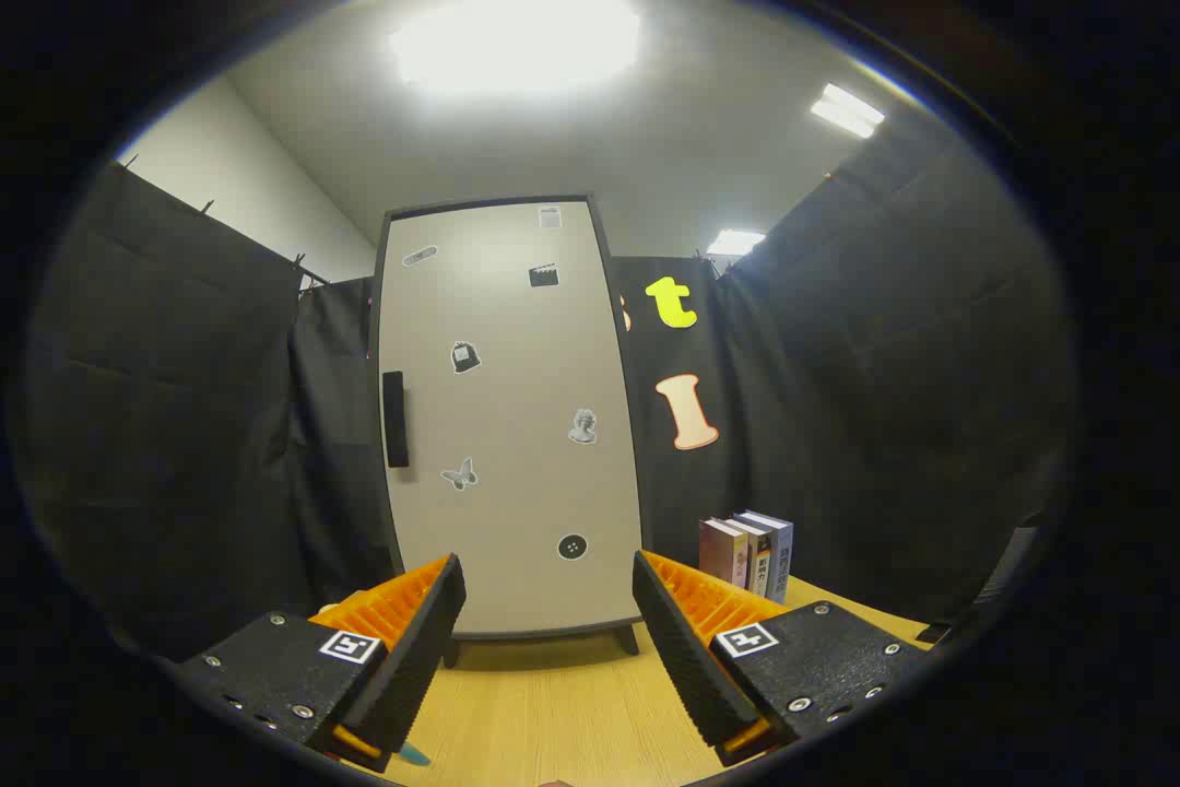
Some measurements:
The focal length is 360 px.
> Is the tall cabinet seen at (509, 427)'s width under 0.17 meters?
no
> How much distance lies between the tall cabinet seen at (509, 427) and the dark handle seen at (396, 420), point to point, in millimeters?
147 millimeters
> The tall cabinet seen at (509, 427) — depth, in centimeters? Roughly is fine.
44 centimeters
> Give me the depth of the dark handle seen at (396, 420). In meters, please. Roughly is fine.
0.43 meters
